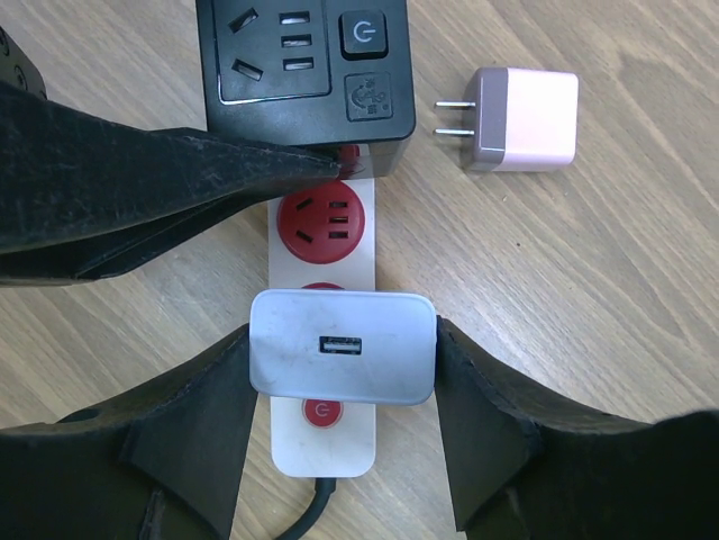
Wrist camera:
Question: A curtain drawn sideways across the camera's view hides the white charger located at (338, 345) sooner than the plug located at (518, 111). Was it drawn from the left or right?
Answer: left

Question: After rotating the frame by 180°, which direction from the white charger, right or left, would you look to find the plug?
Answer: left

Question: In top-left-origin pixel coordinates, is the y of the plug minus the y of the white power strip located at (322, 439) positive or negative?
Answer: negative

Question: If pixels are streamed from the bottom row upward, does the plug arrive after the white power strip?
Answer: yes

